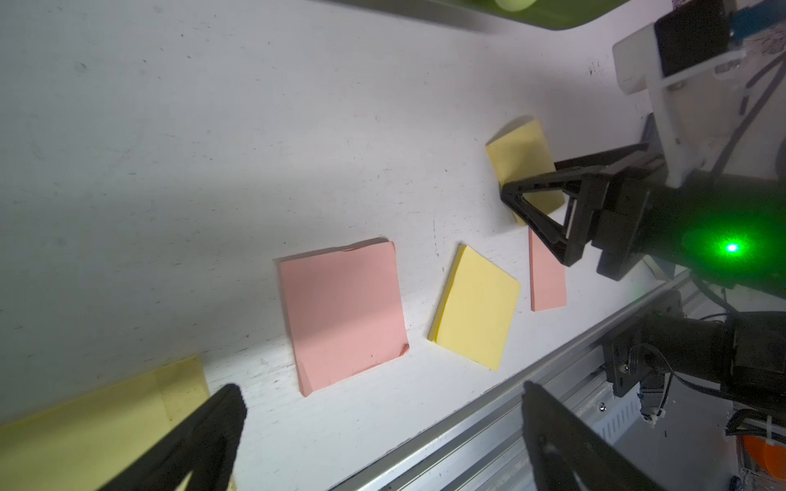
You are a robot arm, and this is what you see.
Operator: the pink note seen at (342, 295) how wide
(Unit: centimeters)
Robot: 8
